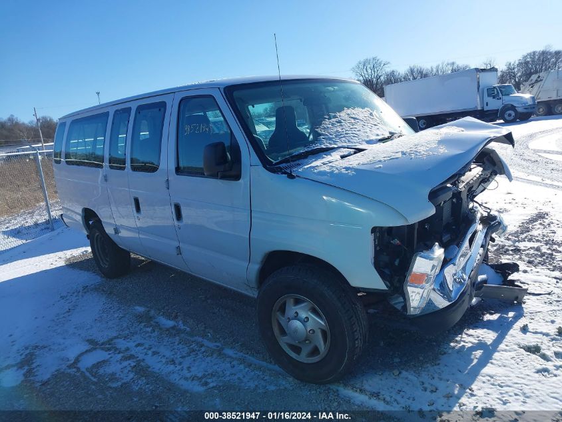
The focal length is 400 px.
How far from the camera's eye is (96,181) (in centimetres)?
520

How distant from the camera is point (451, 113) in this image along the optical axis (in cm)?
2702

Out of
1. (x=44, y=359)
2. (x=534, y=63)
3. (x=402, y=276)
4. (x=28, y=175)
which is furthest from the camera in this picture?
(x=534, y=63)

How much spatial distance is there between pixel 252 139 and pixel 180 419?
6.88 feet

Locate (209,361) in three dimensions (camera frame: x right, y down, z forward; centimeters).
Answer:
(-61, 129, 344)

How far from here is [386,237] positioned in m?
2.68

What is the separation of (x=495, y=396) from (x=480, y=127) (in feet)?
7.90

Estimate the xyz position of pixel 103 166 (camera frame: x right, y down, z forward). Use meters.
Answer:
(-2.22, -0.56, 5.02)

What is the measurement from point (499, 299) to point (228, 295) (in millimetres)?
2822

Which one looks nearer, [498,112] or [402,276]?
[402,276]

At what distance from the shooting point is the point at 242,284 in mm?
3455

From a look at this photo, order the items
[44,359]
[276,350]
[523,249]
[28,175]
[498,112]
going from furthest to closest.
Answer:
1. [498,112]
2. [28,175]
3. [523,249]
4. [44,359]
5. [276,350]

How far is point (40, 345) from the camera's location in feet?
13.4

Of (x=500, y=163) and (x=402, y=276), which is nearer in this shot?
(x=402, y=276)

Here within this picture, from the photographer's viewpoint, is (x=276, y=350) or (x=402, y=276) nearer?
(x=402, y=276)

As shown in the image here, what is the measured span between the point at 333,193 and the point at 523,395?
183 centimetres

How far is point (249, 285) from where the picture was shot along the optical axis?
3.38 meters

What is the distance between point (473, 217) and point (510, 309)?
95cm

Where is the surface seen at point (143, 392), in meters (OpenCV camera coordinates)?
(-1.07, 1.41, 3.14)

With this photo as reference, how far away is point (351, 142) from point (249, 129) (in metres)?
0.90

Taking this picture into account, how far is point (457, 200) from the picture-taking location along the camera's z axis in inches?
135

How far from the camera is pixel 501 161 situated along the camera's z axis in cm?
384

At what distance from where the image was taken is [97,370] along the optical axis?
11.5 feet
